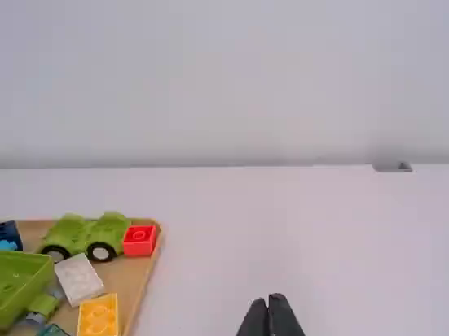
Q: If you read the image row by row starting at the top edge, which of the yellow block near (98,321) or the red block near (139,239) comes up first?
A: the red block
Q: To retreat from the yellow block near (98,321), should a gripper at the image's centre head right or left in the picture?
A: right
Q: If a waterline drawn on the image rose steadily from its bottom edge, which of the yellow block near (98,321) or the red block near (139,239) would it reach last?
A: the red block
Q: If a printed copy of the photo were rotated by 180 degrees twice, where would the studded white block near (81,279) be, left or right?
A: left
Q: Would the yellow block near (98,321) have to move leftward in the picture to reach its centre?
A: no
